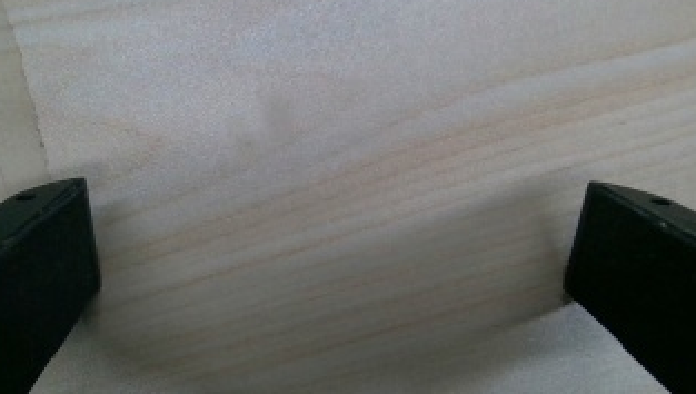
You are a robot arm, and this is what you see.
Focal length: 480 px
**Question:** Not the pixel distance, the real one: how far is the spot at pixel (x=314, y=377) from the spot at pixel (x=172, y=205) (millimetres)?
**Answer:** Roughly 45 mm.

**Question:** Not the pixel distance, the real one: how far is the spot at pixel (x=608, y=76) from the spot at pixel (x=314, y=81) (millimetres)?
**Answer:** Roughly 61 mm.

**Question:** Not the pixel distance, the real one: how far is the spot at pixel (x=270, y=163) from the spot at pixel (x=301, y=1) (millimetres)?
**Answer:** Roughly 34 mm.

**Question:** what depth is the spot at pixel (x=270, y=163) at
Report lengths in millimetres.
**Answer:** Roughly 97 mm.

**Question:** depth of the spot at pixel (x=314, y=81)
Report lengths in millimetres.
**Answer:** Roughly 99 mm.

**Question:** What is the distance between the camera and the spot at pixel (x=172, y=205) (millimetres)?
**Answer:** Roughly 94 mm.

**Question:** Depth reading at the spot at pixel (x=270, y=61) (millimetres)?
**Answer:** Roughly 98 mm.

